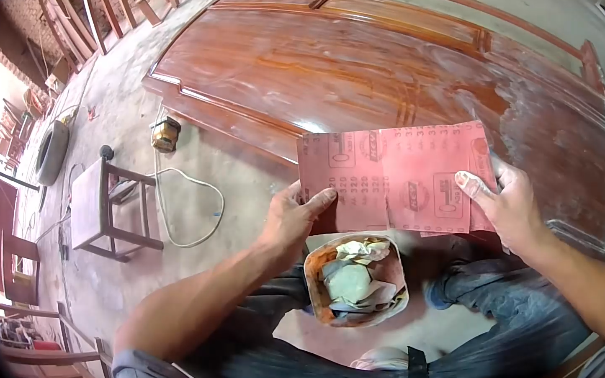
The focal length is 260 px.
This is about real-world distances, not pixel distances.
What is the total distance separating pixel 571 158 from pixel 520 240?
0.493m

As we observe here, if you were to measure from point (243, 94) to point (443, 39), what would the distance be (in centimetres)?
60.0

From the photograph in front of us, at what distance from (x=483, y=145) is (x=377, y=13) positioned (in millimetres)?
673

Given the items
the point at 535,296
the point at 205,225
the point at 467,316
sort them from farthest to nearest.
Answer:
1. the point at 205,225
2. the point at 467,316
3. the point at 535,296

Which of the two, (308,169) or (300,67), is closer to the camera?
(308,169)

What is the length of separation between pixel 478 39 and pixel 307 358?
91.3 cm

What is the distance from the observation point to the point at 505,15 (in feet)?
2.057

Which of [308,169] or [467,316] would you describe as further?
[467,316]

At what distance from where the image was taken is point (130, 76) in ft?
4.131

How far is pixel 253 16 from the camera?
2.558ft

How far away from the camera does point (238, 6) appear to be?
2.769 ft

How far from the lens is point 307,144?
356mm

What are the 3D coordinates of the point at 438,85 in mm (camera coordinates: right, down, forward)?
(321, -252, 523)

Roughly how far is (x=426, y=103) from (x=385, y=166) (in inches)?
12.18

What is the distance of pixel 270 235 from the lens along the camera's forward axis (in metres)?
0.301

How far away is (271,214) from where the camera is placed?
1.058 ft

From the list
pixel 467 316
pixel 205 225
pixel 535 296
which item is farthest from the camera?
pixel 205 225

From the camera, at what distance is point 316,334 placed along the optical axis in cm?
66.1

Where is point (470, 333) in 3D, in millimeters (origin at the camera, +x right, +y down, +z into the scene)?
(454, 436, 539)

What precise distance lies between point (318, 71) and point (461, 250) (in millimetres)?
602

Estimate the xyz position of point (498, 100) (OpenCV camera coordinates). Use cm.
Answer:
(48.5, -22.1, 47.9)

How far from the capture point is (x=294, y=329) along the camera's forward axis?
70.1cm

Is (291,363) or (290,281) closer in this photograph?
(291,363)
